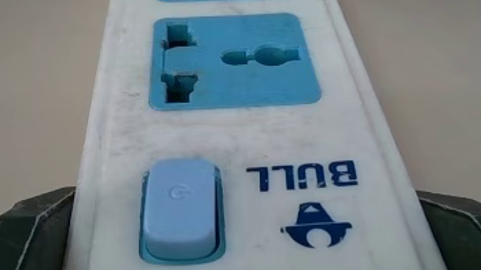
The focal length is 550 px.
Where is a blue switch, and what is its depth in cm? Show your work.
Position in the image: (179, 209)
Edge pixels: (142, 211), (221, 211)
Apparent size = 221 - 142 = 79 px
Real size ≈ 1.2 cm
Depth = focal length × real size / apparent size = 550 × 1.2 / 79 = 8.4 cm
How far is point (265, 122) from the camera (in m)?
0.095
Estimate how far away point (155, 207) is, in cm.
7.8
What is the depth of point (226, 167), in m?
0.087
